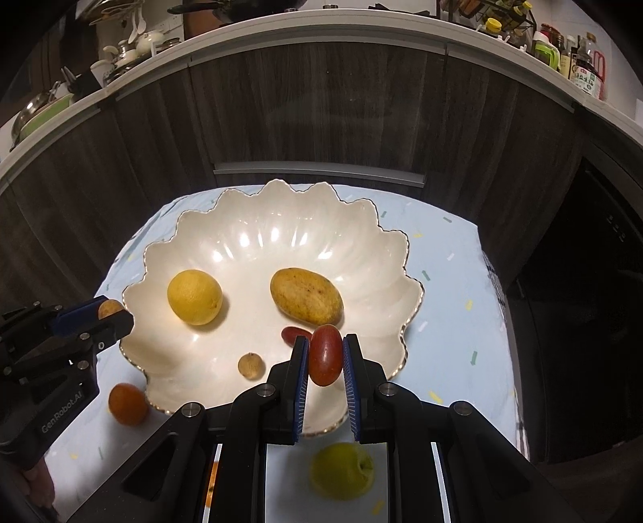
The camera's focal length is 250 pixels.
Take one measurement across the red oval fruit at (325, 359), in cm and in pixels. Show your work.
Real span ≈ 3.0 cm
Endpoints: (325, 324), (325, 386)
Apparent span = 386 - 324 = 62 px
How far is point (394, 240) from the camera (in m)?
0.23
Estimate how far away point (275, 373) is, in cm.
8.8
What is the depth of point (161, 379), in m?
0.16
